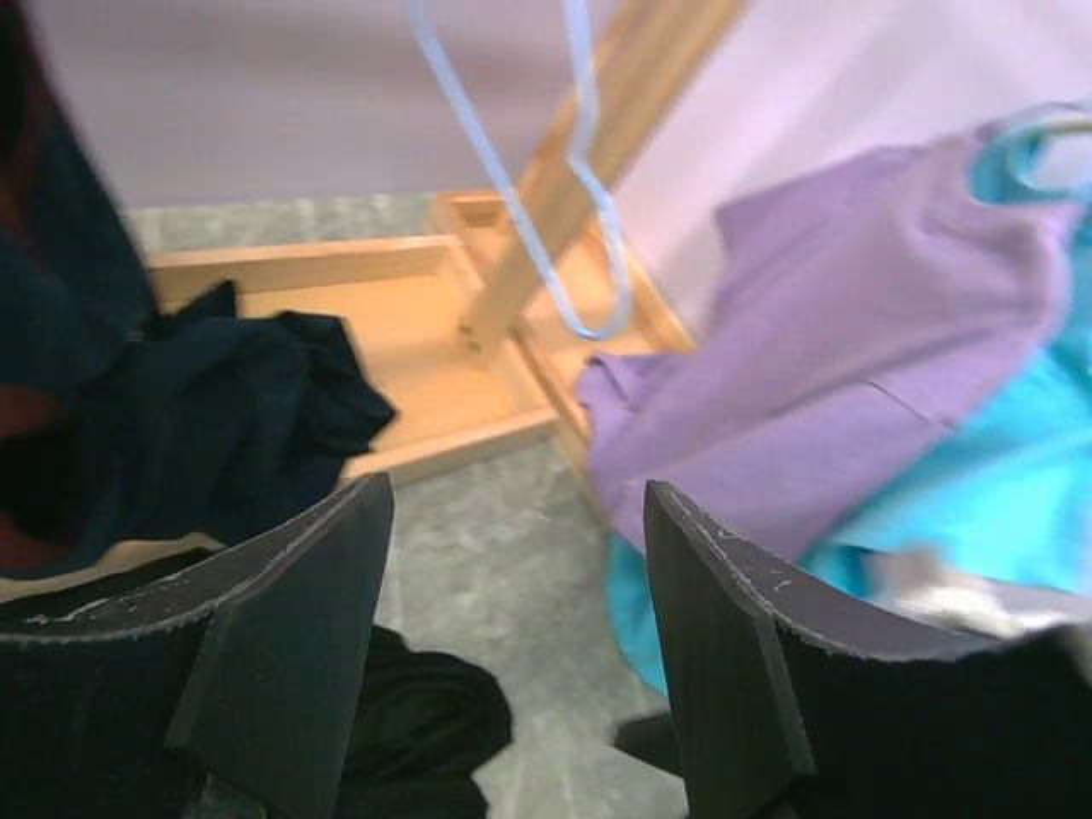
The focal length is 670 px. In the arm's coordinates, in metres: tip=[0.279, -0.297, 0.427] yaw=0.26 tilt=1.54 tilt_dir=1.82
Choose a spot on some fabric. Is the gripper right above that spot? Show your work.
Fabric: at (884, 297)
Spot straight below the gripper: (241, 769)
Error right in the picture ≈ 0.268 m
Error up in the picture ≈ 0.241 m
Picture right, in the arm's axes = (cos(yaw), sin(yaw)) = (cos(0.26), sin(0.26)) = (0.966, 0.257)
Picture up, in the arm's axes = (-sin(yaw), cos(yaw)) = (-0.257, 0.966)
Move = error right × picture right + error up × picture up = 0.268 × (0.966, 0.257) + 0.241 × (-0.257, 0.966) = (0.197, 0.302) m
Target = tip + move = (0.279, -0.297) + (0.197, 0.302) = (0.476, 0.005) m
Distance to move = √(0.197² + 0.302²) = 0.361 m
Lined up (within 0.02 m)? 0.361 ≥ 0.02, so no
